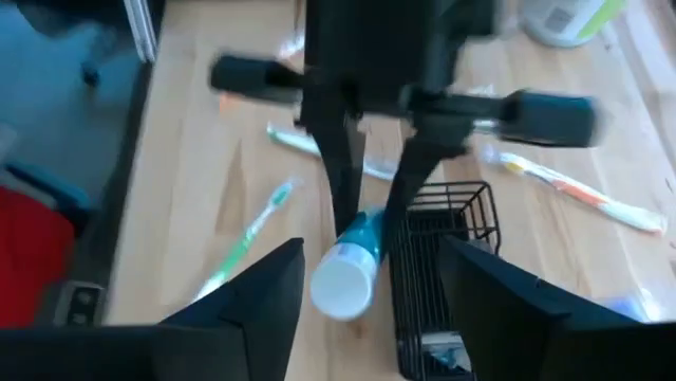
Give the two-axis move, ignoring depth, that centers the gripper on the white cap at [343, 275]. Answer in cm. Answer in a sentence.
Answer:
Move 1.1 centimetres to the left and 1.4 centimetres down to align with the white cap at [343, 275].
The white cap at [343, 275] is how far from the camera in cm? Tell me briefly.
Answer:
The camera is 11.9 centimetres from the white cap at [343, 275].
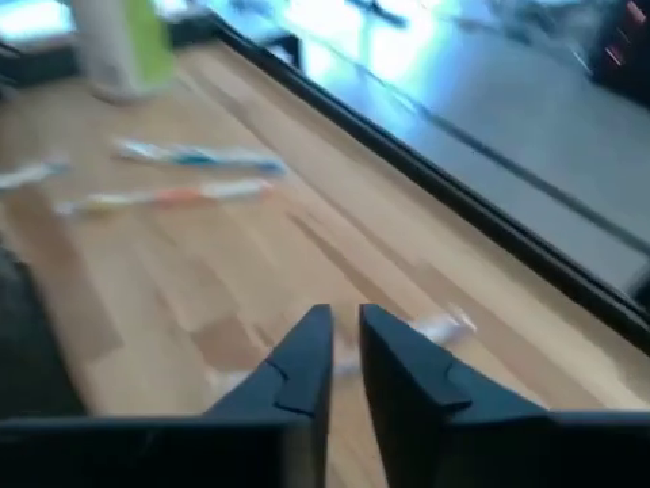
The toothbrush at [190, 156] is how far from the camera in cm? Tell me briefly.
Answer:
The camera is 48.2 centimetres from the toothbrush at [190, 156].
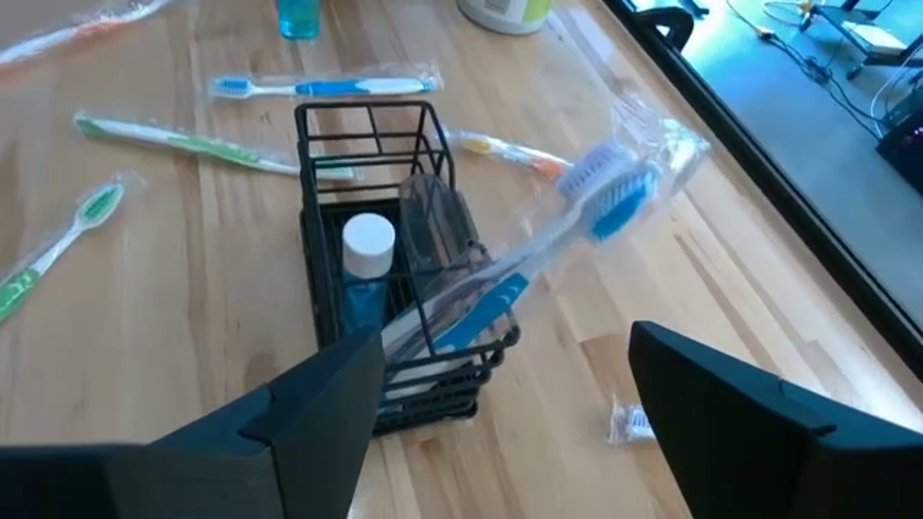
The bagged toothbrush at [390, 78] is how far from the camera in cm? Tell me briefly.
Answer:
The camera is 42.0 centimetres from the bagged toothbrush at [390, 78].
